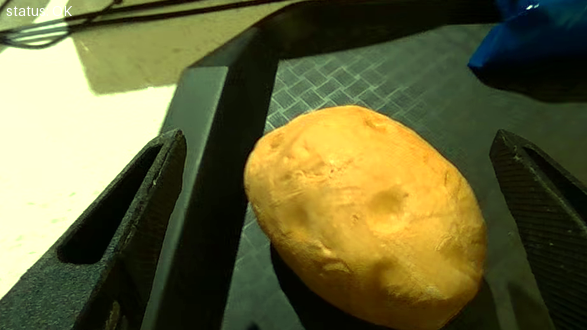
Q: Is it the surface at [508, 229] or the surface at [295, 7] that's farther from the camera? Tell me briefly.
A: The more distant is the surface at [295, 7].
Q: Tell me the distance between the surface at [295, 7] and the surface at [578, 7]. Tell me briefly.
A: Around 14.1 cm.
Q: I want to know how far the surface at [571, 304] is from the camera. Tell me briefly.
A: Its depth is about 8.3 cm.
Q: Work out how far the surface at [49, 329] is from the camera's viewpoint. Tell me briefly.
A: I'd estimate 6.5 cm.
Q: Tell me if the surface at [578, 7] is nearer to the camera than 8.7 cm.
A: Nope
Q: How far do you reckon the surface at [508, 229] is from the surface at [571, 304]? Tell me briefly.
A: Just about 9.0 cm.
